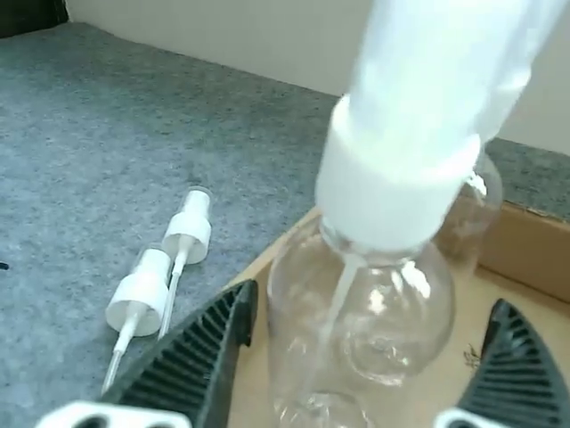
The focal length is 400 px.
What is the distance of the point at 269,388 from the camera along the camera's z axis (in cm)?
15.2

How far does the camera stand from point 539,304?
0.19 metres

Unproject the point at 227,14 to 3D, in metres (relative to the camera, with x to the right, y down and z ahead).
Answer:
(-0.072, -0.211, 0.426)

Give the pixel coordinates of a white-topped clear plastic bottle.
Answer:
(383, 331)

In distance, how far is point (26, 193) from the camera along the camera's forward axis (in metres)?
0.25

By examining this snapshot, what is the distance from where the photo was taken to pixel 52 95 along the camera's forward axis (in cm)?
37.0

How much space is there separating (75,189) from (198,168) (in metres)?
0.08

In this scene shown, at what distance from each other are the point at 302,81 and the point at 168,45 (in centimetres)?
19.3

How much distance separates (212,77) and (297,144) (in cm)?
16.5

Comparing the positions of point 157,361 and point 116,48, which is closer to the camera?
point 157,361

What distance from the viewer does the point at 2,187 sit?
0.26m

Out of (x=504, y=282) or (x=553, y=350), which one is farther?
(x=504, y=282)

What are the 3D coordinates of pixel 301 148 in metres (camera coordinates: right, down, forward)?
(0.005, -0.051, 0.310)

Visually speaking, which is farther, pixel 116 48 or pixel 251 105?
pixel 116 48

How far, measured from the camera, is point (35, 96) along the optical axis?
36.7 centimetres

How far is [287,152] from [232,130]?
0.183 ft

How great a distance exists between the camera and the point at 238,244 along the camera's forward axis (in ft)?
0.73

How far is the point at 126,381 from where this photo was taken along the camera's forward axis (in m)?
0.08
